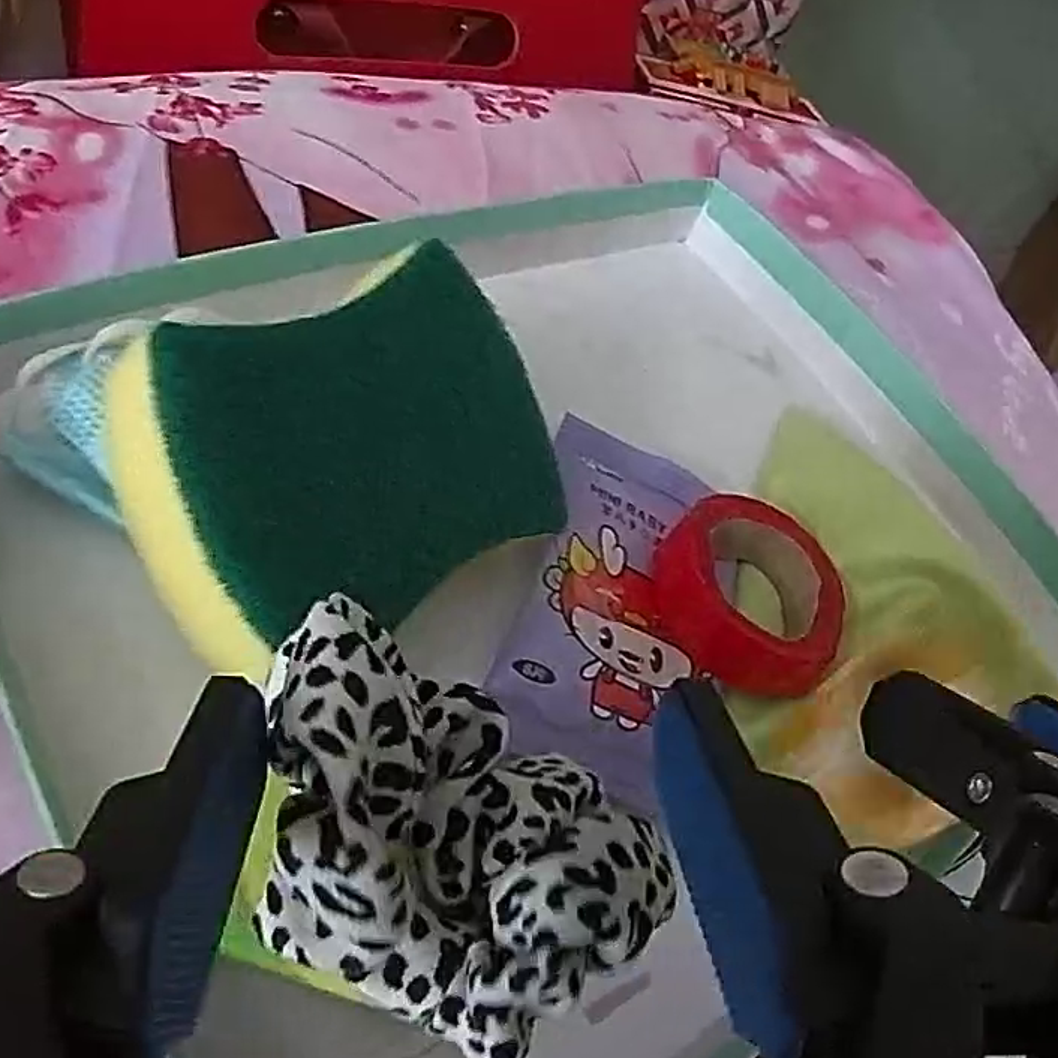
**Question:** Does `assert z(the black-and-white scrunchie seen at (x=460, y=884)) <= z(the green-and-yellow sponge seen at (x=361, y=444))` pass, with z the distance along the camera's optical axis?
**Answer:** yes

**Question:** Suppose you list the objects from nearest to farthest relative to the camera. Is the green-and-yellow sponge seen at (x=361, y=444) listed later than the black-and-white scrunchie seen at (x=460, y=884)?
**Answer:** yes

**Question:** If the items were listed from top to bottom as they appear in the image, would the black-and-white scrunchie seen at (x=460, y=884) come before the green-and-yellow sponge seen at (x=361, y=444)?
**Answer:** no

